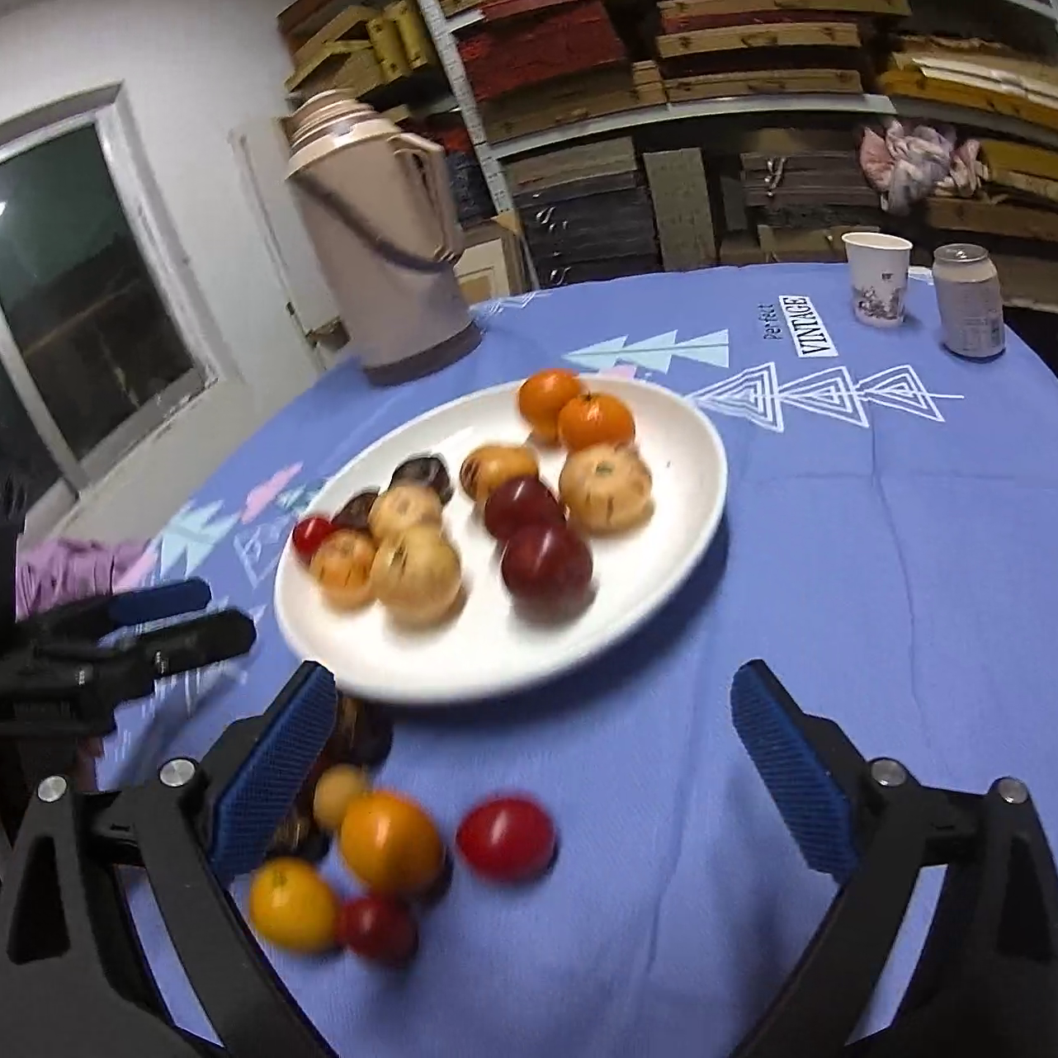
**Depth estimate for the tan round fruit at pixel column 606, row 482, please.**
About 24.3 cm.

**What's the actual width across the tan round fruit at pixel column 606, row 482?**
About 4.5 cm.

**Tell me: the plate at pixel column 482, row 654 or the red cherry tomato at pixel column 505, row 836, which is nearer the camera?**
The red cherry tomato.

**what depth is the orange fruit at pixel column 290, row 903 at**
About 12.2 cm.

